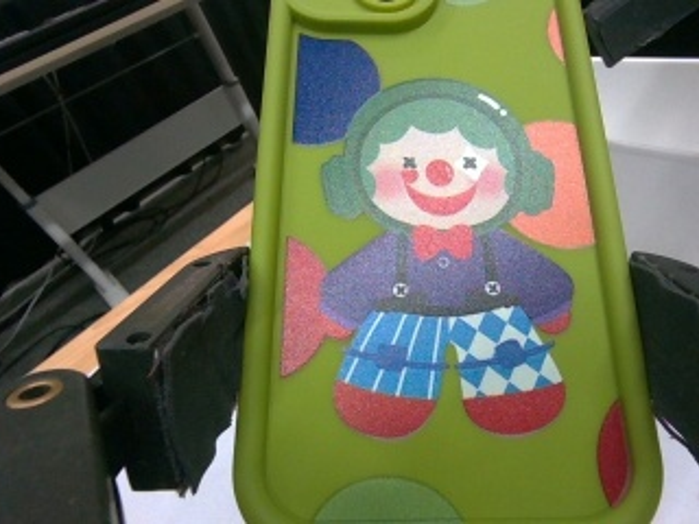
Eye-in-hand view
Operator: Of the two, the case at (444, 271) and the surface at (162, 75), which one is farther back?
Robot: The surface at (162, 75)
